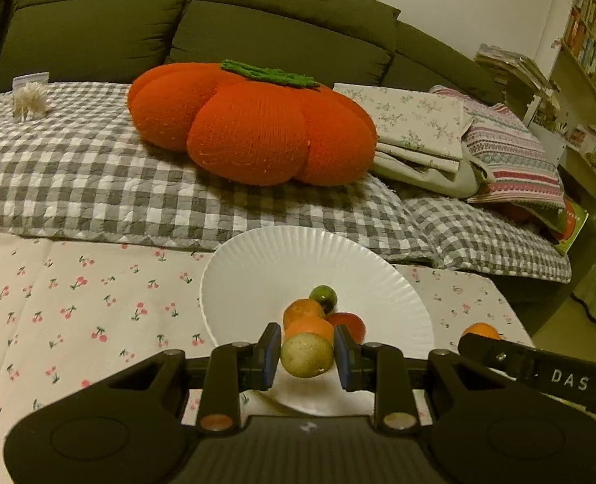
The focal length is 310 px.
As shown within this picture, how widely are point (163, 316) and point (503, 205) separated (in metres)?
0.715

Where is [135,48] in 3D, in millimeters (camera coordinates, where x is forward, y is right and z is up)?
(591, -408, 489)

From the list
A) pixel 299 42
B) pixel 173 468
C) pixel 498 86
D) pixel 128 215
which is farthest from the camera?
pixel 498 86

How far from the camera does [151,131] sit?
0.994ft

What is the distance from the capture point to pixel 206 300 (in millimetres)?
226

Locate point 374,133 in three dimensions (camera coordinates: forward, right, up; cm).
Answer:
(45.0, 11.7, 16.9)

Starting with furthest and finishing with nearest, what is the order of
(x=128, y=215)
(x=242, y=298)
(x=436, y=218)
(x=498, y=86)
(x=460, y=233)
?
(x=498, y=86)
(x=436, y=218)
(x=460, y=233)
(x=128, y=215)
(x=242, y=298)

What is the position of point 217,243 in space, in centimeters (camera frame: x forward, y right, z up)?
(31.7, -8.4, -0.1)

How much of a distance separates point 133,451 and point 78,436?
0.014m

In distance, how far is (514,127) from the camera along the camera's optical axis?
619mm

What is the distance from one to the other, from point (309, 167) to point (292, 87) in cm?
12.6

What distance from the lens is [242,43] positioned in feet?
2.203

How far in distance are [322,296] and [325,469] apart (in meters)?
0.236

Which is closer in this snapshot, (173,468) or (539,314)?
(173,468)

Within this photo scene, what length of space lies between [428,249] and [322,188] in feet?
0.542

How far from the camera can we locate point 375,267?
332mm

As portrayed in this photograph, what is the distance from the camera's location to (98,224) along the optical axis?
274mm

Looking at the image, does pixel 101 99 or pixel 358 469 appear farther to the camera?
pixel 101 99

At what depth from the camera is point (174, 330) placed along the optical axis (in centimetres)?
23.6

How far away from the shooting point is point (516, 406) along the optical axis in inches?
2.09

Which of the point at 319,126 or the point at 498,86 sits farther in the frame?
the point at 498,86

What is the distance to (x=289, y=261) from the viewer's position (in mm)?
319

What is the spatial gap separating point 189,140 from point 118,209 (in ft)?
0.337
